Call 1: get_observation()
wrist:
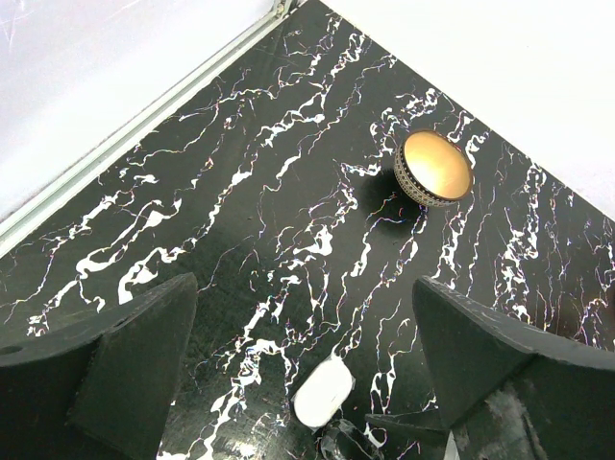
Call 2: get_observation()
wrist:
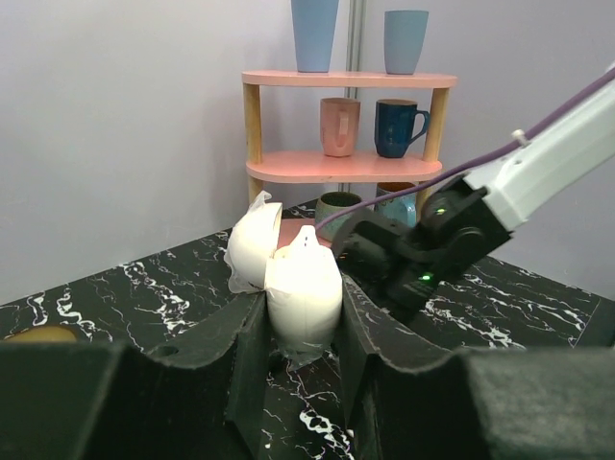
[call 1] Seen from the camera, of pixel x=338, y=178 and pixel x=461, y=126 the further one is pixel x=461, y=126.
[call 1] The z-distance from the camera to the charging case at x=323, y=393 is 35.4cm.
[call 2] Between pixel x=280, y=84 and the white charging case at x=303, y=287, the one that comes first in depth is the white charging case at x=303, y=287.
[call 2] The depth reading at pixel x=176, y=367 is 4.4cm.
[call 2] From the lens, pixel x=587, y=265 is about 74.5cm away.
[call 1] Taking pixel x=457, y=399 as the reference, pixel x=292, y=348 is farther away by 27.6cm.
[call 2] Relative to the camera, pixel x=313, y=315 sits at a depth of 11.0cm.
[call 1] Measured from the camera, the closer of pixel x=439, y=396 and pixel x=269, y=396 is pixel x=439, y=396.
